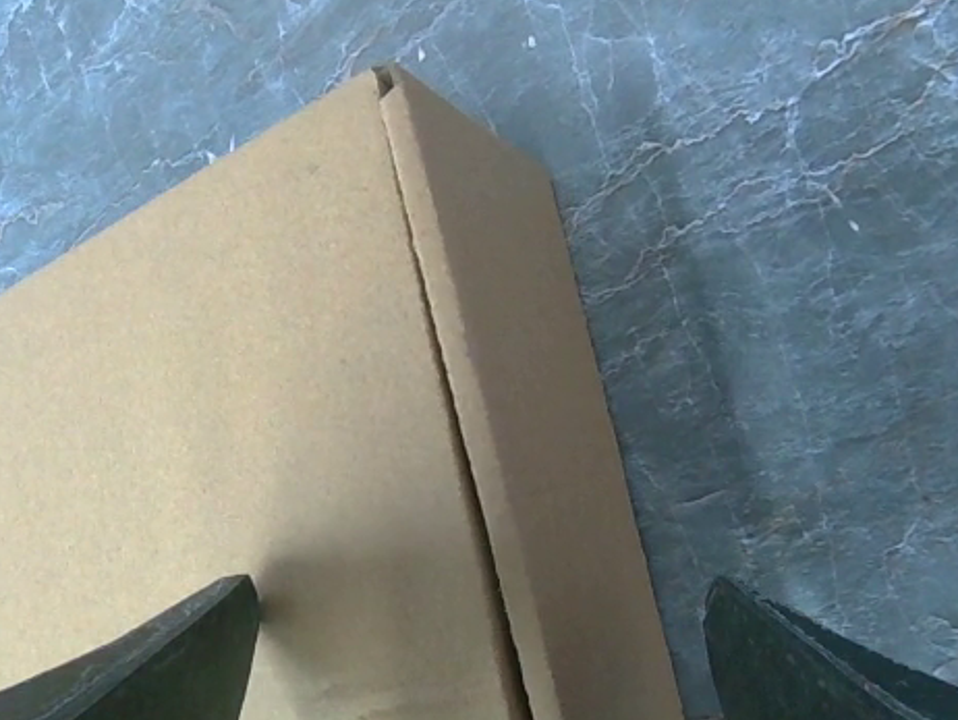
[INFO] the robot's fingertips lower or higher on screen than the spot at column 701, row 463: Lower
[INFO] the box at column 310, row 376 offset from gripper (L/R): Left by 0.03 m
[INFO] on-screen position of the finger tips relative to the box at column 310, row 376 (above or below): Below
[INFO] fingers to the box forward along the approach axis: 0.03 m
